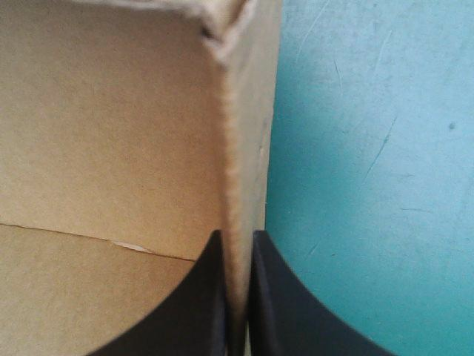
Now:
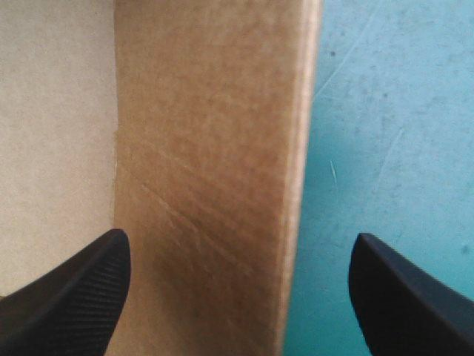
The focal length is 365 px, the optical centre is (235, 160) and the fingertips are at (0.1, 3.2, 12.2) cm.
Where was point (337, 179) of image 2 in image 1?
[341, 75]
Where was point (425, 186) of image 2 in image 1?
[412, 75]
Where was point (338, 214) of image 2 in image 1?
[344, 105]
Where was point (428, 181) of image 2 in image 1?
[414, 71]
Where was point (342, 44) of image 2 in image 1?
out of view
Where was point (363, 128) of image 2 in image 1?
[359, 32]
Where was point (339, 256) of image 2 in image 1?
[345, 141]
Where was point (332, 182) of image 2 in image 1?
[337, 78]
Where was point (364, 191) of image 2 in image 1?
[363, 84]
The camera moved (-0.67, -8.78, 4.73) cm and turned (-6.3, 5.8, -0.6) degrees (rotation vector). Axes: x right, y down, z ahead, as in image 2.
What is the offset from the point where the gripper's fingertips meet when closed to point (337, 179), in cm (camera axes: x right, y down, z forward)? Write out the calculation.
Match in image 1: (341, 75)
Lens distortion: small
Without the rotation = (341, 75) rotated by (6.3, -5.8, 0.6) degrees = (306, 35)
Shift in y = 35 - 179 = -144 px
Pixels from centre = 35 - 160 = -125 px
Depth = (focal length * move down - pixels from centre * move ahead) / shift = (365 * (-8.78) - (-125) * 4.73) / (-144) = (-3204.7 - (-591.25)) / (-144) = -2613.45 / (-144) = 18.1 cm
Right of the camera = (x - centre x) * depth / focal length = (337 - 235) * 18.1 / 365 = 5.1 cm
Down from the camera = (y - centre y) * depth / focal length = (179 - 160) * 18.1 / 365 = 0.9 cm
From the fingertips = (right, down, depth) - fingertips = (5.1, 0.9, 18.1) - (0.1, 3.2, 12.2) = (5.0, -2.3, 5.9) cm
If I closed now, would that point be between the fingertips? no
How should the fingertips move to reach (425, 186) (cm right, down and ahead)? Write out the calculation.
Match in image 1: (412, 75)
Lens distortion: small
Without the rotation = (412, 75) rotated by (6.3, -5.8, 0.6) degrees = (374, 38)
Shift in y = 38 - 186 = -148 px
Pixels from centre = 38 - 160 = -122 px
Depth = (focal length * move down - pixels from centre * move ahead) / shift = (365 * (-8.78) - (-122) * 4.73) / (-148) = (-3204.7 - (-577.06)) / (-148) = -2627.64 / (-148) = 17.8 cm
Right of the camera = (x - centre x) * depth / focal length = (425 - 235) * 17.8 / 365 = 9.3 cm
Down from the camera = (y - centre y) * depth / focal length = (186 - 160) * 17.8 / 365 = 1.3 cm
From the fingertips = (right, down, depth) - fingertips = (9.3, 1.3, 17.8) - (0.1, 3.2, 12.2) = (9.2, -1.9, 5.6) cm
If I closed now, would that point be between the fingertips? no
